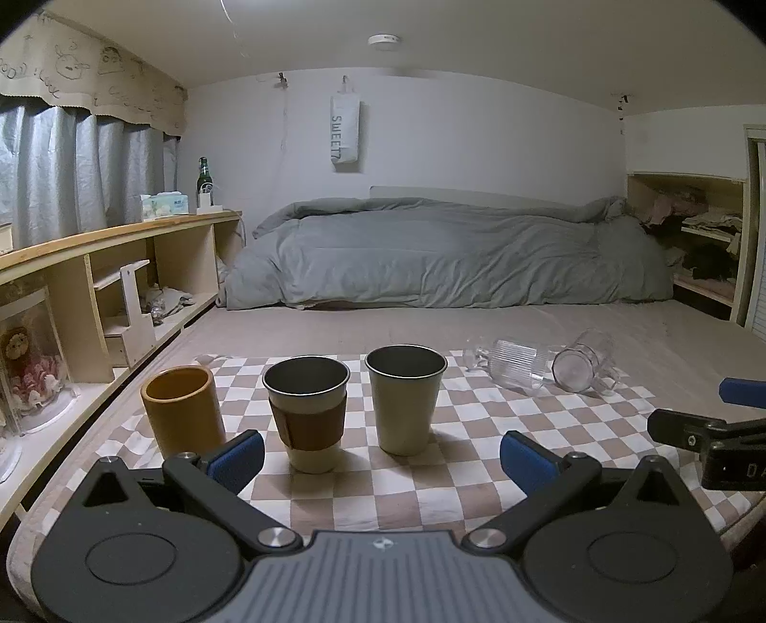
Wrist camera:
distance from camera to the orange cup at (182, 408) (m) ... 0.26
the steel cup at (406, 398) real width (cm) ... 7
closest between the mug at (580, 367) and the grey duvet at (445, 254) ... mug
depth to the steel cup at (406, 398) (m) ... 0.34
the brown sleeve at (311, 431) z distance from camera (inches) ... 13
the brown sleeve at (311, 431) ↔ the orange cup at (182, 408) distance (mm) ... 120
